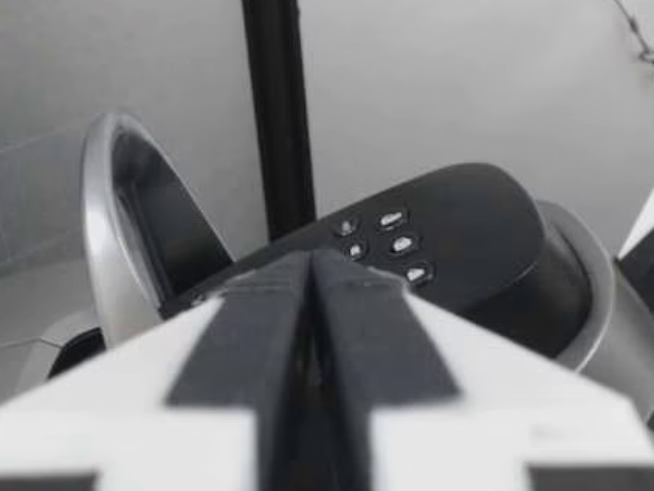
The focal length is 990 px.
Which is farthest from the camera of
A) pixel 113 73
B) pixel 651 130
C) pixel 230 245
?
pixel 651 130

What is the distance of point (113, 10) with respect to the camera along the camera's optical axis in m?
0.419

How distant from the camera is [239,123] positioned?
49.1 centimetres

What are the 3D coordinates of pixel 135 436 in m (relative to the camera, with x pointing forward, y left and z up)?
(0.065, 0.012, -0.012)

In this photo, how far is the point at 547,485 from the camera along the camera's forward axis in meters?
0.060

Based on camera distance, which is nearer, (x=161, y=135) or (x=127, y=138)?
(x=127, y=138)

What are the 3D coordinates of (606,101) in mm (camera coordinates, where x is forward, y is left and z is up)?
(746, -211, 109)

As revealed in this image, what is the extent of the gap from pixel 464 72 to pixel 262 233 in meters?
0.174

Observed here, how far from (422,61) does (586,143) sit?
223mm

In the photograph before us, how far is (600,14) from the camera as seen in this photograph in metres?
0.700

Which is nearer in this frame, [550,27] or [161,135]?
[161,135]

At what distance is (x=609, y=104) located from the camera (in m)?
0.750

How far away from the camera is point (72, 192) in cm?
43.4

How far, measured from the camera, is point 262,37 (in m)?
0.470

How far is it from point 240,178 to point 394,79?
0.116 m

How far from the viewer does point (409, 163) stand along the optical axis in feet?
1.947

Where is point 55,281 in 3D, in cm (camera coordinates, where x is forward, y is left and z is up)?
(37.1, 10.2, -1.3)

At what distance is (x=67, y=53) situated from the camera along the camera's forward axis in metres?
0.410

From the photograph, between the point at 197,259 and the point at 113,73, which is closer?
the point at 197,259

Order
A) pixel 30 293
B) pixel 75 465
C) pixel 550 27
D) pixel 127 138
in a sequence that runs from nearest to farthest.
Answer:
1. pixel 75 465
2. pixel 127 138
3. pixel 30 293
4. pixel 550 27

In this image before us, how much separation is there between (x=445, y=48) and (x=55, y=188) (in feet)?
0.857

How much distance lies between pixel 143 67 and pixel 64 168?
0.188 feet
